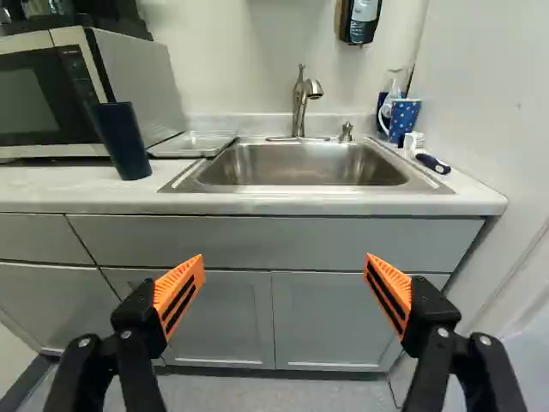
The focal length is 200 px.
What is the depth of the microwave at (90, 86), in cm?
45.9
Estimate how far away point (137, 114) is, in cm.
56.9
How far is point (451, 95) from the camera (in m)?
0.54
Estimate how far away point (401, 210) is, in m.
0.40
